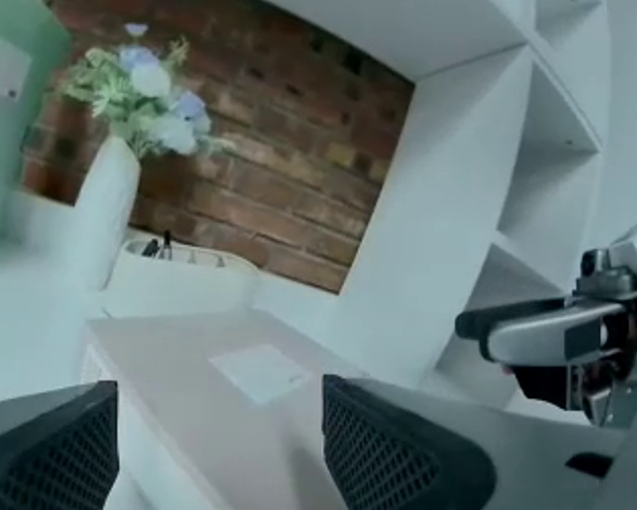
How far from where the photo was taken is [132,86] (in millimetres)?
230

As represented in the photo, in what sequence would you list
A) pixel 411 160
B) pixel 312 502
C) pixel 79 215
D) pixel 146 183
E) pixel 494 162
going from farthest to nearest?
pixel 411 160 → pixel 146 183 → pixel 494 162 → pixel 79 215 → pixel 312 502

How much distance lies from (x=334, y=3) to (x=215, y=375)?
49.5 cm

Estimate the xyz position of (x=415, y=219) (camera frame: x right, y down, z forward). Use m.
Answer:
(0.143, -0.050, 0.463)

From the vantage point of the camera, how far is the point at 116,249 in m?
0.312

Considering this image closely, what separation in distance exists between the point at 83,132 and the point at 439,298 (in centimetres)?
58.2

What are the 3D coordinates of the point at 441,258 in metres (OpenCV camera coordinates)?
(0.159, 0.005, 0.405)

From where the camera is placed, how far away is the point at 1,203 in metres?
0.264

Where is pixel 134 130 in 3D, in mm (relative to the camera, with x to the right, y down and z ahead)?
(-195, -139, 277)

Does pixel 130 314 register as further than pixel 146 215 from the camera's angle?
No

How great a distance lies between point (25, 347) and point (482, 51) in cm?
64.1

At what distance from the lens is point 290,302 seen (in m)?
0.525

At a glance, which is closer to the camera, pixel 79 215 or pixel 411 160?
pixel 79 215

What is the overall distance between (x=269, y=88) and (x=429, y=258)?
378mm

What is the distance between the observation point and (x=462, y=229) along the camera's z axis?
0.391 meters

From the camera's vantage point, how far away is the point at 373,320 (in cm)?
47.9

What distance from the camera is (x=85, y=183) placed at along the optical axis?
0.925 ft

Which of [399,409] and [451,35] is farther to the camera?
[451,35]

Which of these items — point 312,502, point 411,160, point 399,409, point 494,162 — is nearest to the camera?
point 399,409

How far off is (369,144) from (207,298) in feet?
1.464

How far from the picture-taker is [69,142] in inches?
14.52

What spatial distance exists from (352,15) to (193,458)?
1.774ft

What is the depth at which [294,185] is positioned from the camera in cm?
55.8
